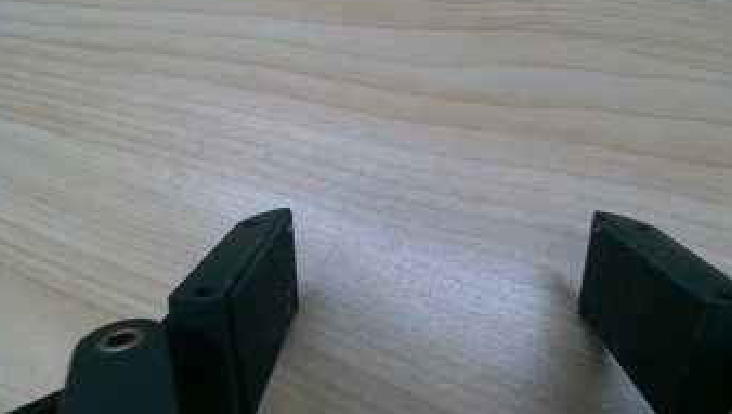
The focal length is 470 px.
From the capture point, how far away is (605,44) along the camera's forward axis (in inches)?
5.57

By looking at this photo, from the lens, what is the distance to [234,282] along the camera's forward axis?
0.06m

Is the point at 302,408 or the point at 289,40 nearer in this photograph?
the point at 302,408

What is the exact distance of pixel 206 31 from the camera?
0.15m

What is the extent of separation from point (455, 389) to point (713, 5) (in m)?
0.15

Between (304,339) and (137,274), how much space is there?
0.141 feet

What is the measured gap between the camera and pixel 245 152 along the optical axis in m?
0.13

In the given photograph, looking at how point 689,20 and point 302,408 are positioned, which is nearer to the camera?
point 302,408

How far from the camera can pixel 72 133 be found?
136 millimetres

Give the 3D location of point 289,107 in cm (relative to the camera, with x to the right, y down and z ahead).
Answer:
(-2.1, -2.8, 13.6)

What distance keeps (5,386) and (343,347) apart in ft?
0.23

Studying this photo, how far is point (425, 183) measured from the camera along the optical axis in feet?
0.39

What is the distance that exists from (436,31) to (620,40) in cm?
5.7

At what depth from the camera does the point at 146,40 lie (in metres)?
0.15

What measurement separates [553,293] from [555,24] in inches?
3.57

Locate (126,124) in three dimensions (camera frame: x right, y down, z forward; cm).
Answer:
(-6.6, -2.3, 13.6)

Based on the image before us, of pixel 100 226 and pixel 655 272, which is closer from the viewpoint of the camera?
pixel 655 272

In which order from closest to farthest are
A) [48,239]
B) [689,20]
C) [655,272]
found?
[655,272], [48,239], [689,20]

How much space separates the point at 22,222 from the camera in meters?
0.12

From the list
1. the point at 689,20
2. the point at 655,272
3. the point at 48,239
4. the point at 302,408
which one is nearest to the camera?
the point at 655,272

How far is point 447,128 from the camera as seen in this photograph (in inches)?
5.06

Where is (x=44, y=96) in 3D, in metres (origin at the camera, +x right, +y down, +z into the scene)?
(-0.092, -0.032, 0.144)

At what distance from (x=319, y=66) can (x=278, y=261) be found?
8.1 cm
